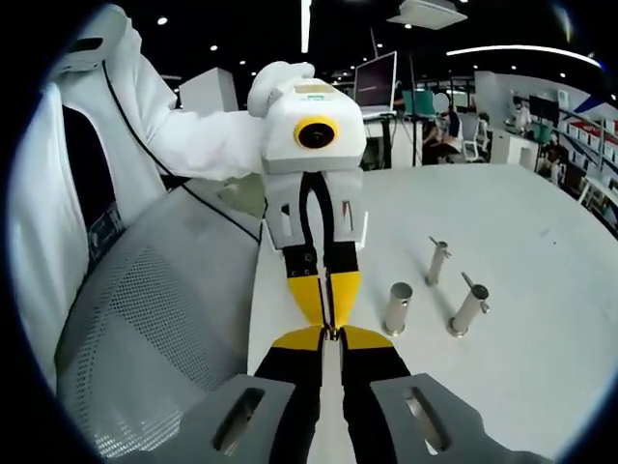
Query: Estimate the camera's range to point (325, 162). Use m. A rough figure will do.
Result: 0.14 metres.
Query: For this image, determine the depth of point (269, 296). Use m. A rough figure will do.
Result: 0.26 metres.
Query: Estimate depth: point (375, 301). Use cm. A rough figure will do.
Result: 23 centimetres.
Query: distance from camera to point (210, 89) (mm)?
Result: 3265 millimetres.
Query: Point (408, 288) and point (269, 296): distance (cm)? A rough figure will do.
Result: 18 centimetres.
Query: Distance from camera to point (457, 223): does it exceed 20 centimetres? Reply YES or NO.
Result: YES.
